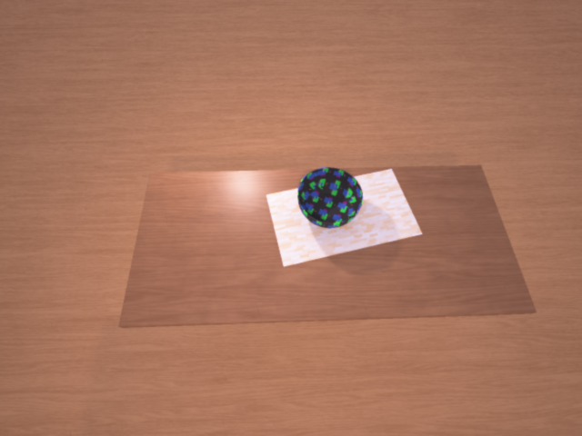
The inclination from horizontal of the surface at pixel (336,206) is 0 deg.
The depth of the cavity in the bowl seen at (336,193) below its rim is 9.4 cm.
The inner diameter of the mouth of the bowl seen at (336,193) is 20.4 cm.
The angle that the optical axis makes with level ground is 64 deg.
